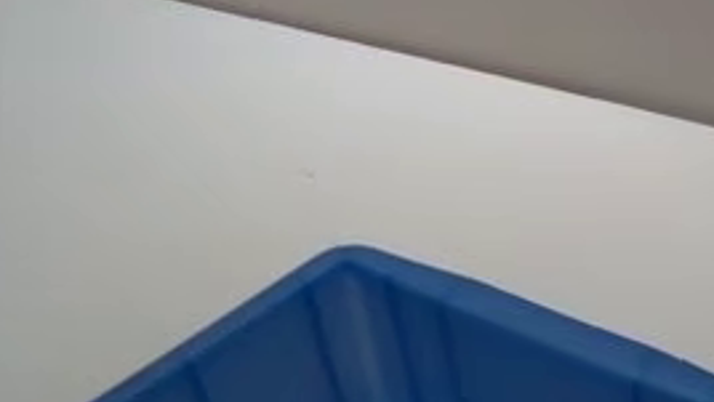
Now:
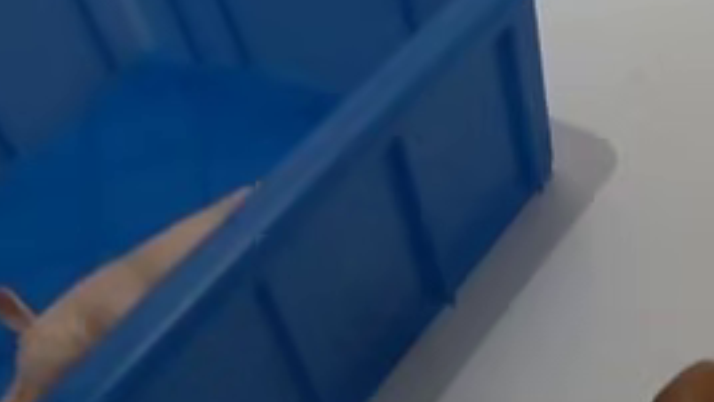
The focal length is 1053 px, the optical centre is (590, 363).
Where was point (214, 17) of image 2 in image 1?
out of view
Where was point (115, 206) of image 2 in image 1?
out of view
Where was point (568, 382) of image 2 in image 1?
out of view
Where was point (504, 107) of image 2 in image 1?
out of view
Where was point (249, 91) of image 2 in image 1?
out of view
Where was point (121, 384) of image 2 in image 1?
out of view
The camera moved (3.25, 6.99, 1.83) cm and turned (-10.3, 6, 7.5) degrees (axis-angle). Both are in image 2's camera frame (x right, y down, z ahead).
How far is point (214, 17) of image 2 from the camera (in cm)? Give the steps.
Match in image 1: out of view, so can't triangulate
Estimated depth ≈ 32.7 cm
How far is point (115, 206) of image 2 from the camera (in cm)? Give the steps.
Match in image 1: out of view, so can't triangulate
Estimated depth ≈ 30.6 cm
